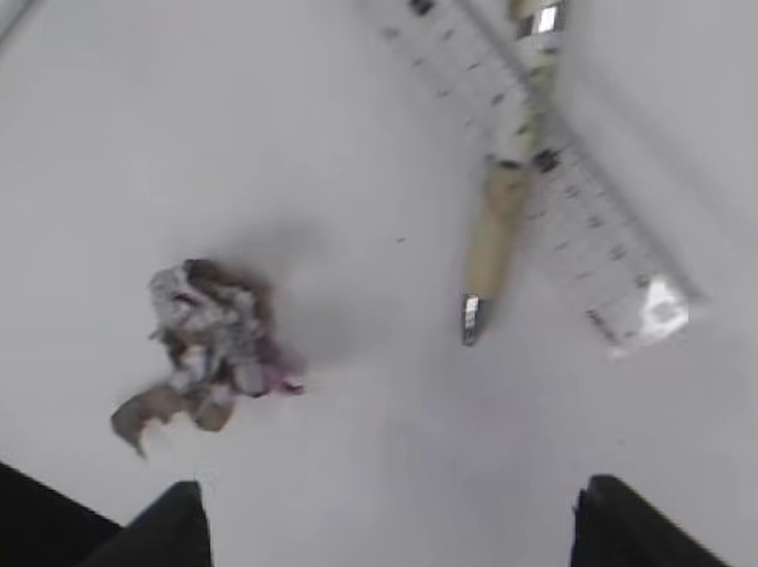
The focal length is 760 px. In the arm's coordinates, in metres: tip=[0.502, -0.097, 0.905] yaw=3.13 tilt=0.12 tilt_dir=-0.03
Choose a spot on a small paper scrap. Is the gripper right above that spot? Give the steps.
Small paper scrap: at (214, 312)
Spot straight below the gripper: (426, 272)
Offset right in the image ≈ -0.058 m
Offset up in the image ≈ -0.008 m
Image right, in the arm's axes = (cos(yaw), sin(yaw)) = (cos(3.13), sin(3.13)) = (-1.000, 0.012)
Image up, in the arm's axes = (-sin(yaw), cos(yaw)) = (-0.012, -1.000)
Move = offset right × image right + offset up × image up = -0.058 × (-1.000, 0.012) + (-0.008) × (-0.012, -1.000) = (0.058, 0.007) m
Target = tip + move = (0.502, -0.097) + (0.058, 0.007) = (0.560, -0.090) m
Length of the move = √(0.058² + 0.007²) = 0.058 m
Lined up (within 0.02 m)? 0.058 ≥ 0.02, so no
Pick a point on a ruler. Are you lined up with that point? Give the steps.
Ruler: at (585, 240)
Spot straight below the gripper: (426, 272)
Offset right in the image ≈ 0.043 m
Offset up in the image ≈ 0.015 m
Image right, in the arm's axes = (cos(yaw), sin(yaw)) = (cos(3.13), sin(3.13)) = (-1.000, 0.012)
Image up, in the arm's axes = (-sin(yaw), cos(yaw)) = (-0.012, -1.000)
Move = offset right × image right + offset up × image up = 0.043 × (-1.000, 0.012) + 0.015 × (-0.012, -1.000) = (-0.043, -0.014) m
Target = tip + move = (0.502, -0.097) + (-0.043, -0.014) = (0.459, -0.111) m
Length of the move = √((-0.043)² + (-0.014)²) = 0.045 m
Lined up (within 0.02 m)? 0.045 ≥ 0.02, so no
